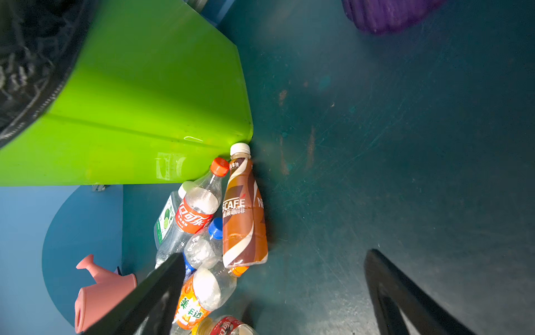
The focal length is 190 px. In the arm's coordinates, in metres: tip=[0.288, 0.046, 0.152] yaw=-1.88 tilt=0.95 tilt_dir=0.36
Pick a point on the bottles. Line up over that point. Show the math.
Bottles: at (244, 209)
Where the gripper would land: (354, 228)
Gap right in the picture ≈ -0.121 m
Gap up in the picture ≈ 0.018 m
Picture right, in the arm's axes = (cos(yaw), sin(yaw)) = (cos(-1.88), sin(-1.88)) = (-0.304, -0.953)
Picture up, in the arm's axes = (-sin(yaw), cos(yaw)) = (0.953, -0.304)
Move = gap right * picture right + gap up * picture up = -0.121 * (-0.304, -0.953) + 0.018 * (0.953, -0.304) = (0.054, 0.110) m
Target = tip + move = (0.288, 0.046) + (0.054, 0.110) = (0.342, 0.156) m
Distance to move = sqrt(0.054^2 + 0.110^2) = 0.123 m
Lined up already (within 0.02 m)? 0.123 >= 0.02, so no
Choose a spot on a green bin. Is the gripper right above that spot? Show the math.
Green bin: at (139, 110)
Where the gripper would land: (354, 228)
Gap right in the picture ≈ -0.154 m
Gap up in the picture ≈ 0.115 m
Picture right, in the arm's axes = (cos(yaw), sin(yaw)) = (cos(-1.88), sin(-1.88)) = (-0.304, -0.953)
Picture up, in the arm's axes = (-sin(yaw), cos(yaw)) = (0.953, -0.304)
Move = gap right * picture right + gap up * picture up = -0.154 * (-0.304, -0.953) + 0.115 * (0.953, -0.304) = (0.156, 0.112) m
Target = tip + move = (0.288, 0.046) + (0.156, 0.112) = (0.444, 0.158) m
Distance to move = sqrt(0.156^2 + 0.112^2) = 0.192 m
Lined up (within 0.02 m)? 0.192 >= 0.02, so no
